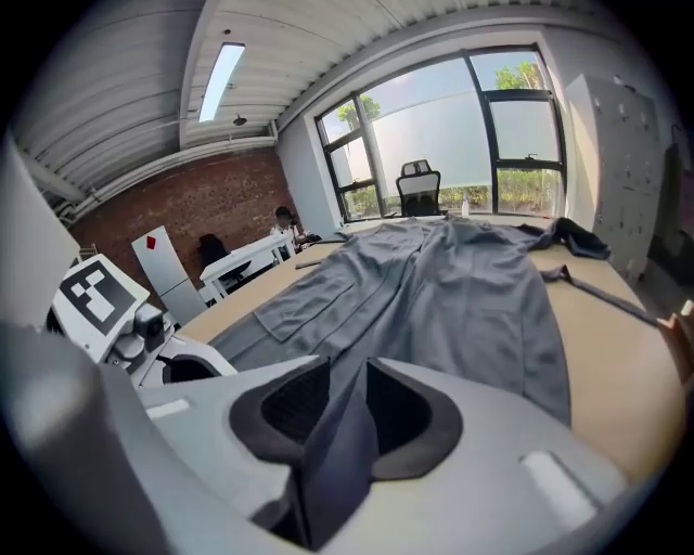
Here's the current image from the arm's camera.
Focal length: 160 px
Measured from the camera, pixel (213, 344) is 0.26 metres away.
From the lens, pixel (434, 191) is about 1.54 metres away.
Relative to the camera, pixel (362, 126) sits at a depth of 1.94 metres.
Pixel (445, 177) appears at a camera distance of 1.80 metres.
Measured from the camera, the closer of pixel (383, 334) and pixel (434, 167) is pixel (383, 334).
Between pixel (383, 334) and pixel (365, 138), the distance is 2.89 metres.
